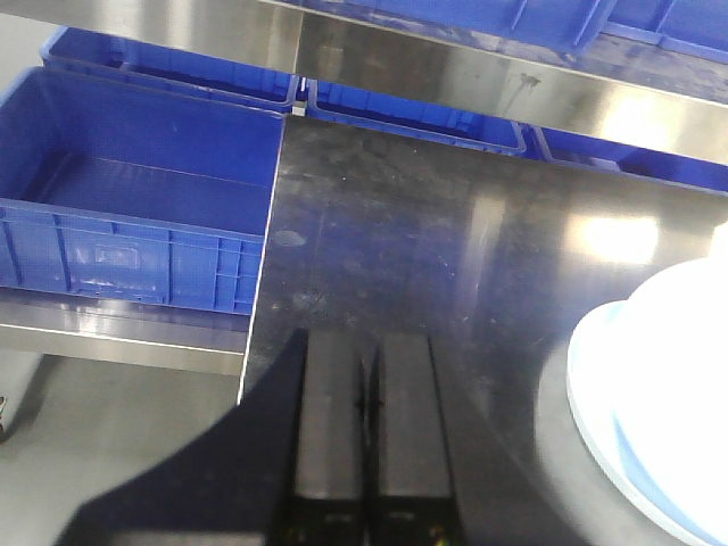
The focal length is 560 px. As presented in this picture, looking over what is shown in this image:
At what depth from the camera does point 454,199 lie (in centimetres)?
49.0

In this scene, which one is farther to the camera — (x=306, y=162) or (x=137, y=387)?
(x=137, y=387)

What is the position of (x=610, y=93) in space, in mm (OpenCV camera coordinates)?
(235, -141, 514)

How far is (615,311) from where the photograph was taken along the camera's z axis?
0.355m

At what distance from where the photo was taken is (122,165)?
3.443 feet

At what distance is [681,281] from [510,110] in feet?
0.793

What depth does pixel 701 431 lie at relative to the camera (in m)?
0.312

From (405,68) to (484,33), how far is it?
0.080m

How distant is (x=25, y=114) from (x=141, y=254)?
0.349m

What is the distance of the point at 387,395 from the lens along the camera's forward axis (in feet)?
0.308

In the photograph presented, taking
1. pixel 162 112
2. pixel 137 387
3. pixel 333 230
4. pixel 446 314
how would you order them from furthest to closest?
pixel 137 387
pixel 162 112
pixel 333 230
pixel 446 314

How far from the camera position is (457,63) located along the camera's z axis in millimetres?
485

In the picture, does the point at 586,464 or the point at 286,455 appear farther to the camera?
the point at 586,464

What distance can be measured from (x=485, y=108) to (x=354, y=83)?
4.81 inches

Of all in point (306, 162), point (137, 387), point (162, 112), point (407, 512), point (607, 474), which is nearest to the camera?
point (407, 512)

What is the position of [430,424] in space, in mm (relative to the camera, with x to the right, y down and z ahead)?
(12, 27, 87)

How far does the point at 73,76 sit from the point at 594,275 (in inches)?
33.99

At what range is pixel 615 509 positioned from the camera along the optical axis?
1.000ft

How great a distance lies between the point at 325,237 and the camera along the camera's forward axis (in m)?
0.424

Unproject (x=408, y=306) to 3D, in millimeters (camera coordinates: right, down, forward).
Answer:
(40, 40, 387)

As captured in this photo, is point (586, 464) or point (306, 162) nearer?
point (586, 464)

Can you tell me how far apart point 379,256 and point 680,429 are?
0.703 ft

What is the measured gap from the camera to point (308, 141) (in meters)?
0.510
